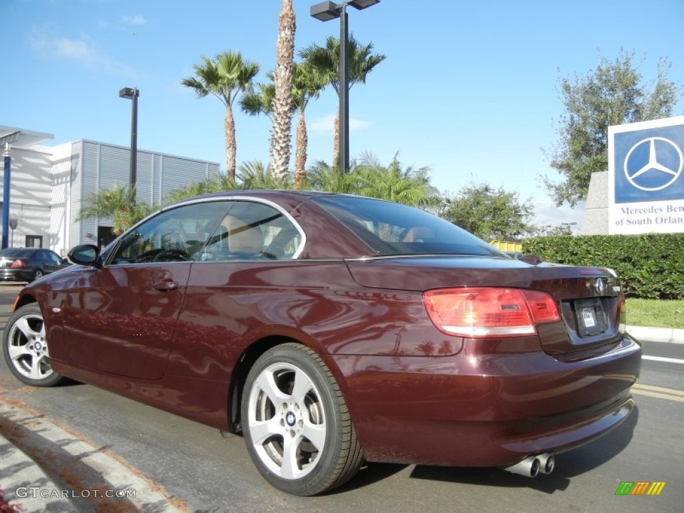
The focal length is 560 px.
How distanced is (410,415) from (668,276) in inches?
489

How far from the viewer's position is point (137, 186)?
128 ft

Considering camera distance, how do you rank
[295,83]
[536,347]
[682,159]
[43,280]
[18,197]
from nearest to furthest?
[536,347] < [43,280] < [682,159] < [295,83] < [18,197]

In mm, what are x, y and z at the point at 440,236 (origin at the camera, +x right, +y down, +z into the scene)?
(593, -123, 3383)

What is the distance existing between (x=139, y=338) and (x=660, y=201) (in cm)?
1568

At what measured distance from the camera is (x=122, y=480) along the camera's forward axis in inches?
112

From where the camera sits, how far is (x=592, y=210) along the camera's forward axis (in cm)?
1875

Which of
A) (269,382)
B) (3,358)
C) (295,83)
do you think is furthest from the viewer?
(295,83)

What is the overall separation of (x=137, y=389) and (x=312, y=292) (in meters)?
1.54

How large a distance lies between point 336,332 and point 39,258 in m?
21.0

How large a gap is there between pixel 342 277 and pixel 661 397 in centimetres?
373

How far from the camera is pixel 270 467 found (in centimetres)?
281

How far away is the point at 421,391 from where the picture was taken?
2314mm

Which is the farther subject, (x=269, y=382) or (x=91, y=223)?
(x=91, y=223)

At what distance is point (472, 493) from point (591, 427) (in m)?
0.67

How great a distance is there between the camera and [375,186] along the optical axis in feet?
46.9

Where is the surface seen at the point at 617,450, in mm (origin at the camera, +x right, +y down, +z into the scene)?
(1713, 1206, 3492)

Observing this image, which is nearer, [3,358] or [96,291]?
[96,291]

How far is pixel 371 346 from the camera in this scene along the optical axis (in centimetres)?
243

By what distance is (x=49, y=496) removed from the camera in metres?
2.45

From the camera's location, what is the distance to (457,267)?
99.3 inches

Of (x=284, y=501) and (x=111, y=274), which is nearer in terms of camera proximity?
(x=284, y=501)

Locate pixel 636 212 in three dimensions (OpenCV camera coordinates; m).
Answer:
(8.27, -1.25, 15.75)
